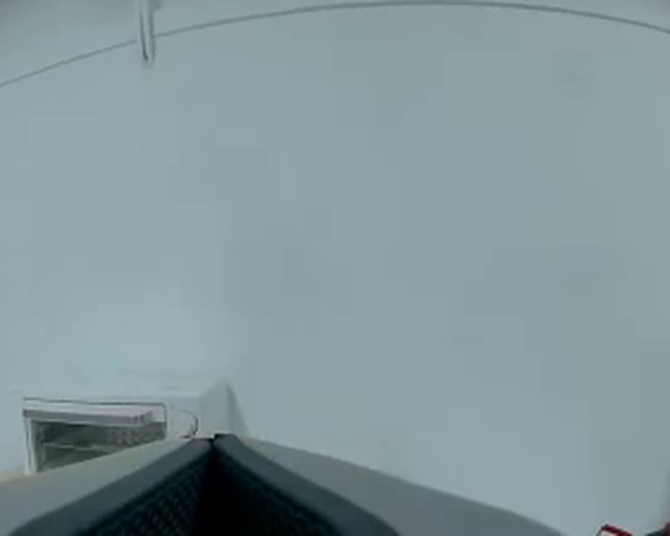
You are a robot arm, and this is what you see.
Input: Please compute the straight-line distance between the surface at (87, 75) and the surface at (206, 360). (in m) Number only.
Output: 1.096
Input: How far away from the viewer does the surface at (206, 360) sit? (in m) Number only.
Output: 0.911
Input: Distance to the surface at (497, 34) exceeds distance to the surface at (344, 441) by how much? (in m) Number only.
Output: 0.252
Input: Estimate how far from the lens the surface at (87, 75) is. (in m) Number only.
Output: 0.985
Input: How far is the surface at (137, 263) located from the surface at (497, 34)? (in m) Number only.
Output: 1.443
Input: I'd like the distance from the camera to the surface at (137, 263). (in m) Number only.
Output: 0.921
